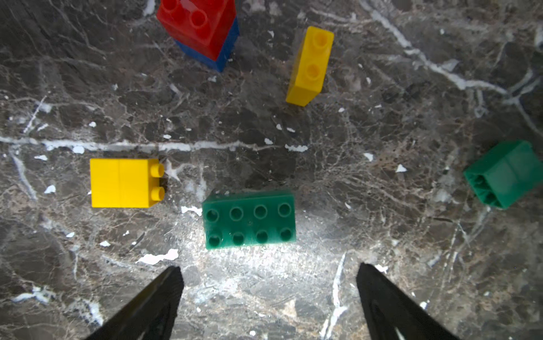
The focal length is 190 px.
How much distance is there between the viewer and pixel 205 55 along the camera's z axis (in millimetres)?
121

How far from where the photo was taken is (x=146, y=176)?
0.428 ft

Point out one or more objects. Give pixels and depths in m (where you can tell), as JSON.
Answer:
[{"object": "narrow yellow brick", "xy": [310, 66], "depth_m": 0.106}, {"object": "tipped dark green brick", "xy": [503, 174]}, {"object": "dark green eight-stud brick", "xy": [249, 218], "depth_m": 0.127}]

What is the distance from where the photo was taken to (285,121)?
0.147 metres

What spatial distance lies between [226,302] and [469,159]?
22.7 cm

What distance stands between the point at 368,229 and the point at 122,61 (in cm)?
22.5

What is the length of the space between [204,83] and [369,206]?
6.24 inches

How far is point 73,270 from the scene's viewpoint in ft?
0.488

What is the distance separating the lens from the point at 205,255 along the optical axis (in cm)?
15.2

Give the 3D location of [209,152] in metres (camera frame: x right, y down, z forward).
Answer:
(-0.044, -0.009, 0.147)

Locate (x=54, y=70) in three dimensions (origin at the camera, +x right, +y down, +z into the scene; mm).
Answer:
(-154, -64, 138)

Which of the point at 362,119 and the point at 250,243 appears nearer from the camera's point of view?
the point at 250,243

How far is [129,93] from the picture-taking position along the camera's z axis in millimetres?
141

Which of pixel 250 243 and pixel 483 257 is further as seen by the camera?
pixel 483 257

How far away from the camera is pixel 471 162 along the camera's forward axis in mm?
155

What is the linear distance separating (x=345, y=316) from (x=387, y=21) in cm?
22.4

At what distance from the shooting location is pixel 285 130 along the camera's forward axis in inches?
5.82
